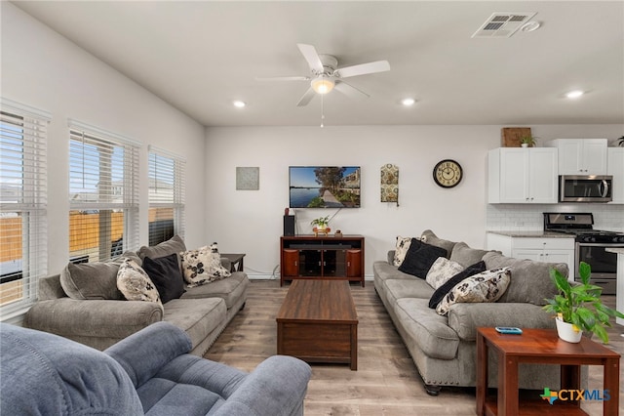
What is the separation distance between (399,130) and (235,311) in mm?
3885

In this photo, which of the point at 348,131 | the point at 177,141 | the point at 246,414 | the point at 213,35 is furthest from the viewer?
the point at 348,131

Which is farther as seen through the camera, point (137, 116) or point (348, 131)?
point (348, 131)

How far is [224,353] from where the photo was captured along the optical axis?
264cm

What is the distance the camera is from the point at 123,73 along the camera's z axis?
9.94 feet

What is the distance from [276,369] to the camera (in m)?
1.20

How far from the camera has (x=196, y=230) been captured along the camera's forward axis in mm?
4930

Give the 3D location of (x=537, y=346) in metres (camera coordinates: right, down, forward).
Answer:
(1.25, 0.77, 1.64)

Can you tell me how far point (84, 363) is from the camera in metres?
0.59

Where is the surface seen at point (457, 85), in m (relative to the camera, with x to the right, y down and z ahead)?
(1.64, -1.38, 3.33)

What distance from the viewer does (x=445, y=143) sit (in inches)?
200

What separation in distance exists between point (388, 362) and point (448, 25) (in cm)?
270

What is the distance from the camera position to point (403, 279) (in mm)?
3467

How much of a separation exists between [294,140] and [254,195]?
3.97ft

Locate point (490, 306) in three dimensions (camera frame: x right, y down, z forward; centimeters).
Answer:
(125, 68, 207)

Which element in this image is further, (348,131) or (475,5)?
(348,131)

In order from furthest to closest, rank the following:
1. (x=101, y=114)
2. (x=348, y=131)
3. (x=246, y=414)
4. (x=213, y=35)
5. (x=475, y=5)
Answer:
(x=348, y=131) > (x=101, y=114) > (x=213, y=35) > (x=475, y=5) > (x=246, y=414)

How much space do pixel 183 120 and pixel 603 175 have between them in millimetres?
6523

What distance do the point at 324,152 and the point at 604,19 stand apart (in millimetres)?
3626

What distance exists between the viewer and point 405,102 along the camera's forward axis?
3877 mm

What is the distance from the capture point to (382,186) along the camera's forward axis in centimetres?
513

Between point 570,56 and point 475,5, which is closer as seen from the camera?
point 475,5

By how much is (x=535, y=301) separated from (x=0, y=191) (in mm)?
3712
